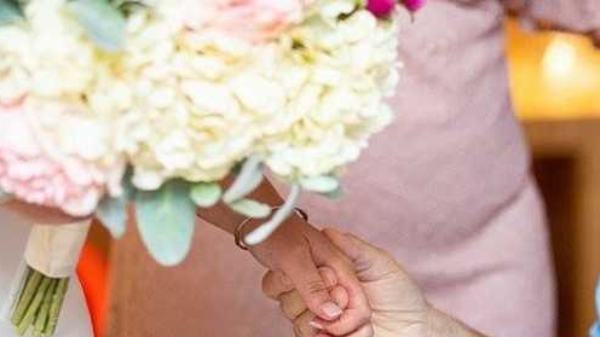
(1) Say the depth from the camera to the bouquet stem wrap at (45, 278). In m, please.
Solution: 2.069 m from the camera.
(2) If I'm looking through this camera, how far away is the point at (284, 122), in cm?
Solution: Depth: 186.5 cm.
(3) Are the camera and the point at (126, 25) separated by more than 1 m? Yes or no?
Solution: Yes
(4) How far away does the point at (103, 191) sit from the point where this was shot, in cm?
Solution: I'd estimate 186.3 cm.
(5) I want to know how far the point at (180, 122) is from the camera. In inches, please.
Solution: Approximately 72.3 in.
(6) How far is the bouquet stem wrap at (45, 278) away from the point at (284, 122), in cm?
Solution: 30.0 cm
